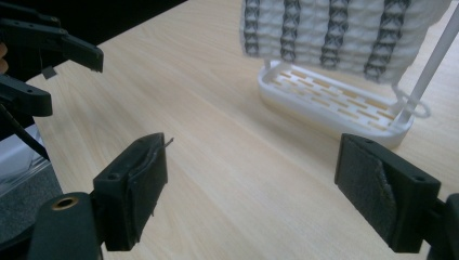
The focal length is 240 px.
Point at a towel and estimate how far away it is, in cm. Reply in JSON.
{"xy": [357, 37], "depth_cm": 17.2}
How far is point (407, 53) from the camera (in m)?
0.16
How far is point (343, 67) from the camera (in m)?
0.20
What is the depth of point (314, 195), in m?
0.20
